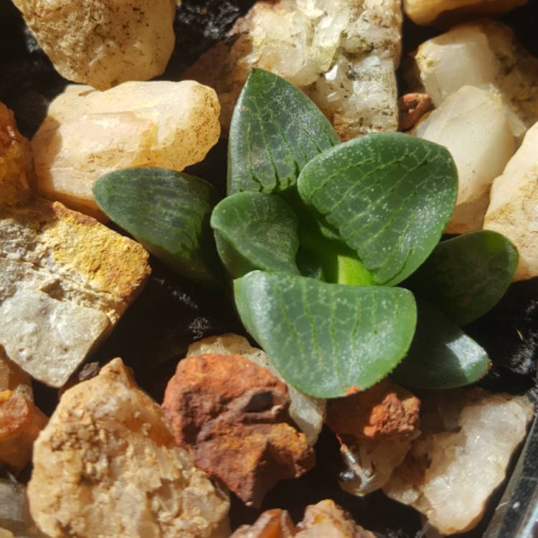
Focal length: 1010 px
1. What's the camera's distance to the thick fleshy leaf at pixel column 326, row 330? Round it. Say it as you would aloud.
Seven centimetres.
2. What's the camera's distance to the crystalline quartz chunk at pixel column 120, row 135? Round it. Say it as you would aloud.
Eight centimetres.
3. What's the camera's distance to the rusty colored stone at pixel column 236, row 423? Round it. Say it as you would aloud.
Seven centimetres.
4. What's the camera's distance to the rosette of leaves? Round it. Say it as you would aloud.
Eight centimetres.
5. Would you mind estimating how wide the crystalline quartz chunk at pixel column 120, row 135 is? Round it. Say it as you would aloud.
One centimetre.
